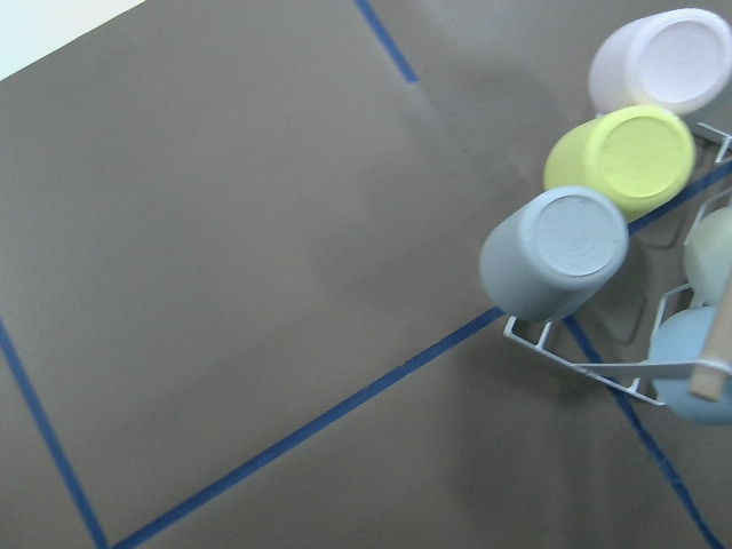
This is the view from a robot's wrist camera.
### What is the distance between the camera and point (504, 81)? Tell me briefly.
Point (504, 81) sits about 46.5 centimeters away.

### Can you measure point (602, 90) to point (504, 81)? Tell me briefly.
Close to 12.9 centimeters.

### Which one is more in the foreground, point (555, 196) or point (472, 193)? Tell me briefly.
It's point (555, 196).

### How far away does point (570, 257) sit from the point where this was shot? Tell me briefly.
Depth: 28.8 centimeters.

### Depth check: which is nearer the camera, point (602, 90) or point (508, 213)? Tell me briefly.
Should be point (602, 90).

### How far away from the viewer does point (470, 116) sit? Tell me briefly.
That's 46.1 centimeters.

